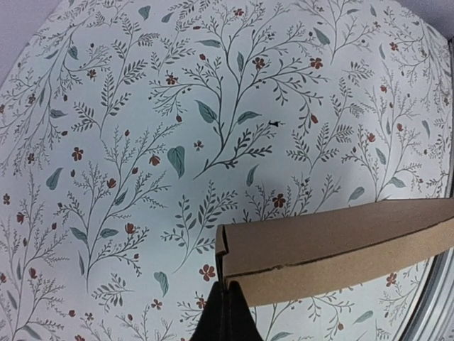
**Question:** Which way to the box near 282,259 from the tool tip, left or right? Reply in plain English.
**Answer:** The box near 282,259 is positioned to the gripper's right.

